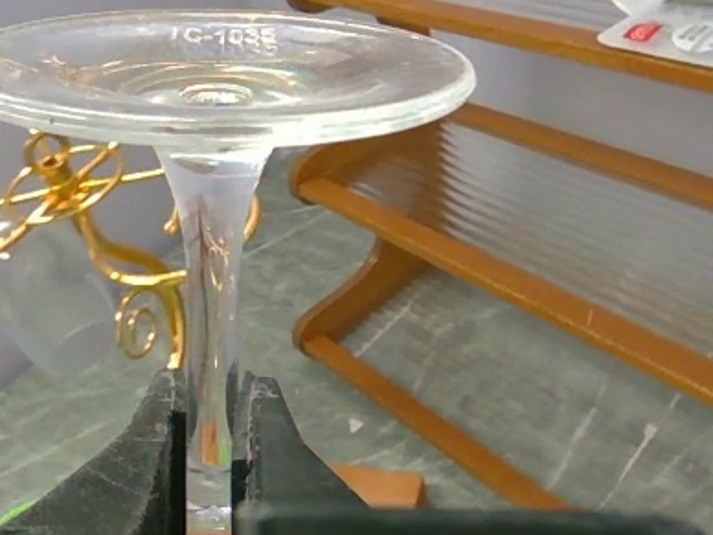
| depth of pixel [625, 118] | 578 mm. |
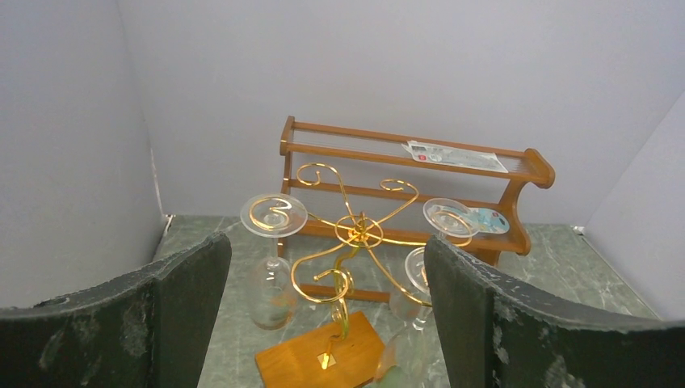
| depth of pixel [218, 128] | 744 mm. |
